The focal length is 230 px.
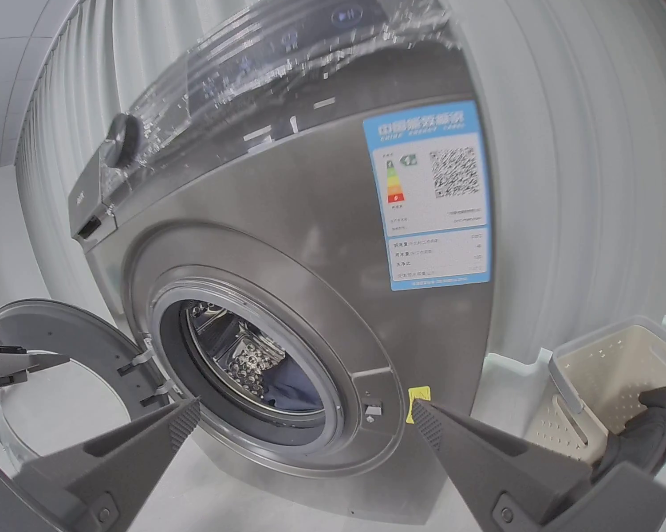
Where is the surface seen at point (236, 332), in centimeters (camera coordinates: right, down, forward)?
(-27.4, 19.0, 60.5)

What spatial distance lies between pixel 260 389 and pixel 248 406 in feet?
0.298

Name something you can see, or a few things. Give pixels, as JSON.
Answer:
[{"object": "basket", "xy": [619, 363]}]

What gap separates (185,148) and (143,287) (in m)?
0.226

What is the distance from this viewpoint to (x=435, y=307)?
154 mm

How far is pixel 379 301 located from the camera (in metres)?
0.164

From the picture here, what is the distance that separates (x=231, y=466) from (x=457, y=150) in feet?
2.381

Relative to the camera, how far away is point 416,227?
0.139m

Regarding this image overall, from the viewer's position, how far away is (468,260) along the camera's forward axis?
0.137 metres

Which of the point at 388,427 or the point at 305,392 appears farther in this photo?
the point at 305,392

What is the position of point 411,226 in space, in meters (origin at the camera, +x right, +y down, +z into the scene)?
(0.048, -0.024, 0.140)

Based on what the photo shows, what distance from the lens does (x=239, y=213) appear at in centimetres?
16.8

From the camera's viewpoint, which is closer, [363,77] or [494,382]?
[363,77]

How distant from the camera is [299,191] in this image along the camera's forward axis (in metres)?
0.150

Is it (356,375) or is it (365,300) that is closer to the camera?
(365,300)

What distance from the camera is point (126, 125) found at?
150 mm

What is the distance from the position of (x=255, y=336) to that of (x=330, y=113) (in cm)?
63.9

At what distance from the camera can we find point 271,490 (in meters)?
0.409
